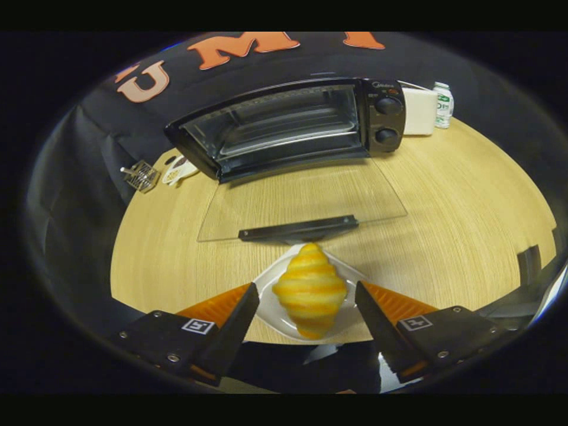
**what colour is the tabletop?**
Light wood / tan

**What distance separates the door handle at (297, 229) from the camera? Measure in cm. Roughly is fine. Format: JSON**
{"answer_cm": 22}

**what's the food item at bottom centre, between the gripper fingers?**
A croissant, maybe a toy one

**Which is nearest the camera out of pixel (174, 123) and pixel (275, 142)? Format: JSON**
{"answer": "pixel (174, 123)"}

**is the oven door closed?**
No, it's open

